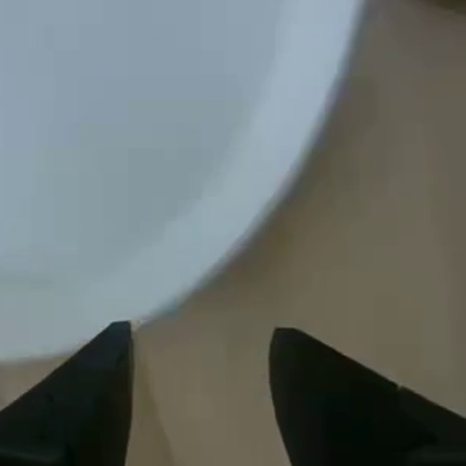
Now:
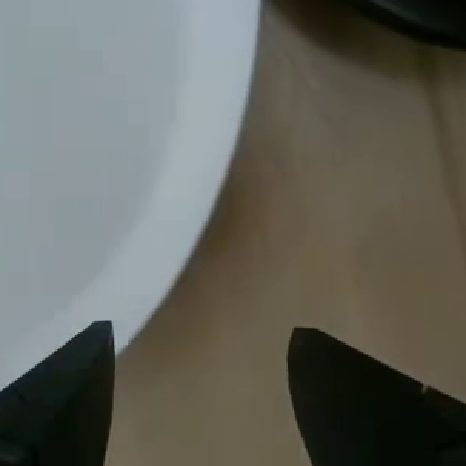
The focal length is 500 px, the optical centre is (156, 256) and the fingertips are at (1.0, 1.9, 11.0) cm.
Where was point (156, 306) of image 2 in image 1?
[231, 247]
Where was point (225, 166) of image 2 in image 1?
[317, 116]
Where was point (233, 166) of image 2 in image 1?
[326, 110]
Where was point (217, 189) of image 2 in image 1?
[307, 138]
